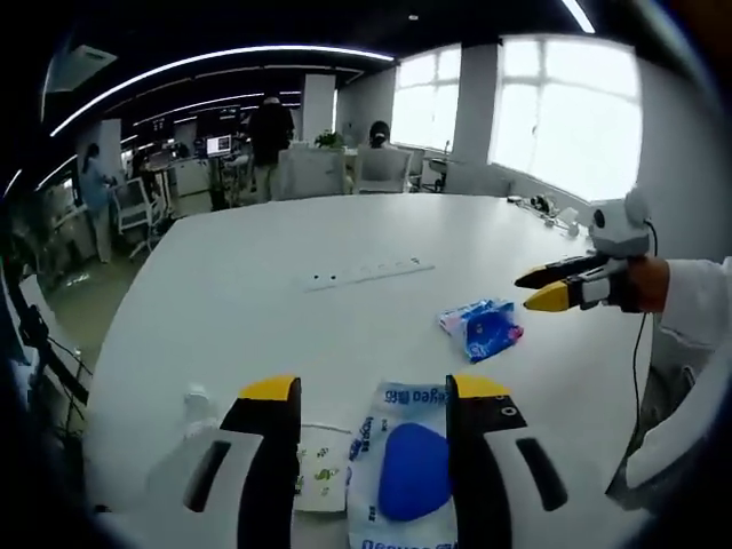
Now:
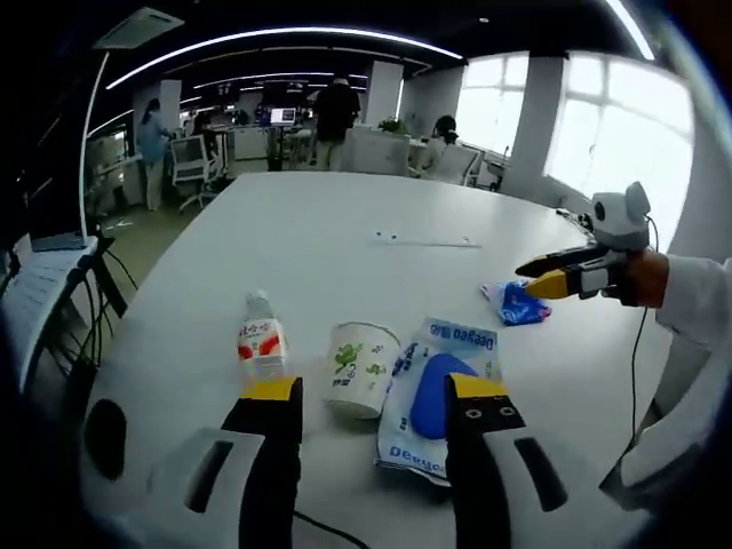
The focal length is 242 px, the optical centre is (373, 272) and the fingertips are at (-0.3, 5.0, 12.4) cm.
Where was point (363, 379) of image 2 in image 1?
[313, 486]
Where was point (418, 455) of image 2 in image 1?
[393, 544]
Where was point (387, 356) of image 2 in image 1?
[336, 454]
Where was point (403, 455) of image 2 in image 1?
[376, 547]
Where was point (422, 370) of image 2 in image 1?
[383, 448]
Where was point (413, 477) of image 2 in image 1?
out of view
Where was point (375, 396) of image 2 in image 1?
[332, 499]
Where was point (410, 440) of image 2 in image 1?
[383, 530]
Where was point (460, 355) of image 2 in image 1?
[425, 420]
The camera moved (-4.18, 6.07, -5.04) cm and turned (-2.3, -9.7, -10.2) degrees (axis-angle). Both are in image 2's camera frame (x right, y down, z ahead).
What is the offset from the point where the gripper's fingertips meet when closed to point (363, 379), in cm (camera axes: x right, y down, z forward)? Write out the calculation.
Same point in image 1: (313, 486)
Lens distortion: too large to triangulate
Depth by eye ≈ 19.1 cm
Right of the camera ≈ -0.9 cm
Down from the camera ≈ 9.0 cm
From the fingertips = (right, down, depth) - fingertips = (-0.9, 9.0, 19.1) - (-0.3, 5.0, 12.4) = (-0.6, 4.0, 6.7) cm
If I closed now, would that point be between the fingertips? no
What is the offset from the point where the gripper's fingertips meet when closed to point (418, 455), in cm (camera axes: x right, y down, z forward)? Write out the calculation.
Same point in image 1: (393, 544)
Lens distortion: too large to triangulate
Depth by eye ≈ 15.2 cm
Right of the camera ≈ 3.6 cm
Down from the camera ≈ 14.9 cm
From the fingertips = (right, down, depth) - fingertips = (3.6, 14.9, 15.2) - (-0.3, 5.0, 12.4) = (3.9, 9.9, 2.8) cm
If I closed now, would that point be between the fingertips? no
